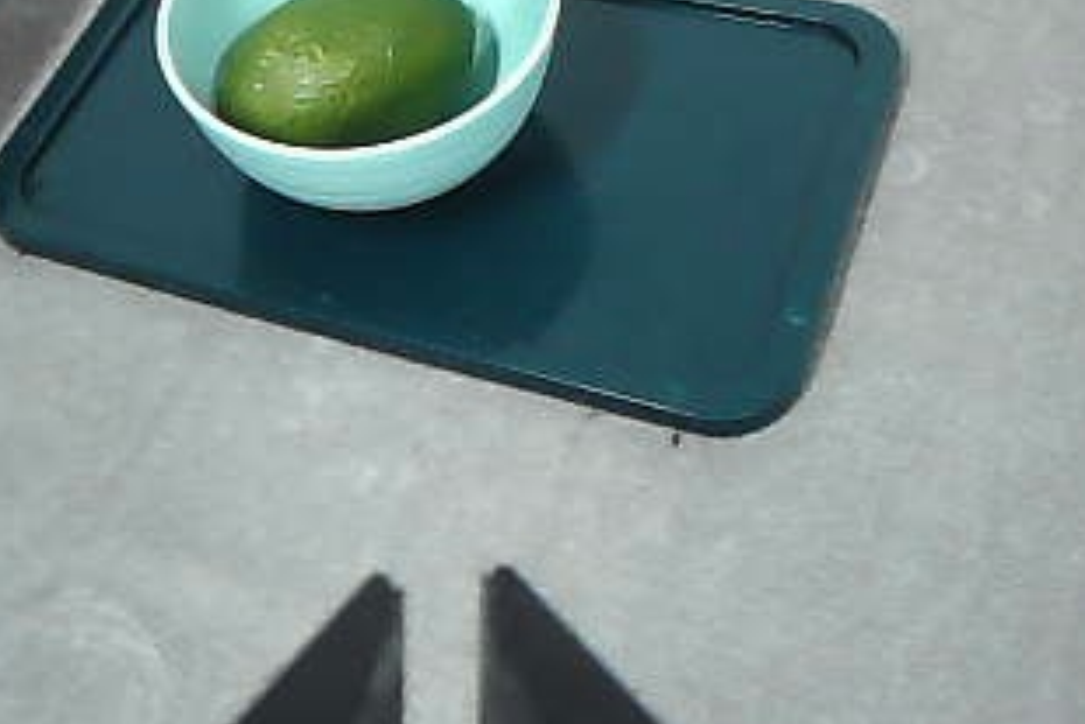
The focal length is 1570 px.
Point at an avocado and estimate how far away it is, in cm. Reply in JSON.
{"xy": [362, 61], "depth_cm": 45.8}
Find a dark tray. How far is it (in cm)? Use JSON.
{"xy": [642, 260], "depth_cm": 46.3}
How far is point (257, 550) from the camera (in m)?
0.427
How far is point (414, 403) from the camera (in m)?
0.449
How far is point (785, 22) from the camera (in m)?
0.510
